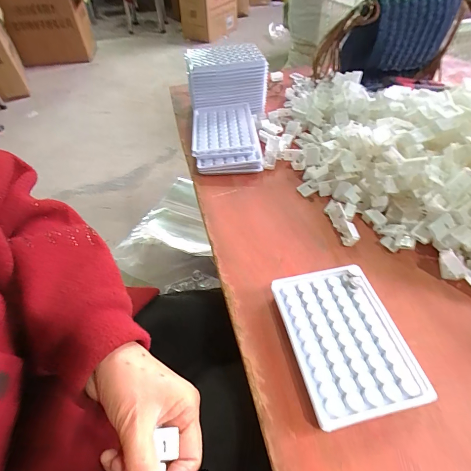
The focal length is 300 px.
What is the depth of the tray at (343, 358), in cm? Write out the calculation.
Endpoints: (329, 268), (381, 416)
True span ≈ 14.0 cm
Apparent span = sqrt((381 - 329)^2 + (416 - 268)^2) = 157 px
Distance = focal length * true span / apparent span = 300 * 14.0 / 157 = 26.8 cm
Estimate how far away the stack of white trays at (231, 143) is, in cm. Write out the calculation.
Endpoints: (191, 143), (260, 143)
True span ≈ 10.9 cm
Apparent span = 260 - 191 = 69 px
Distance = focal length * true span / apparent span = 300 * 10.9 / 69 = 47.4 cm
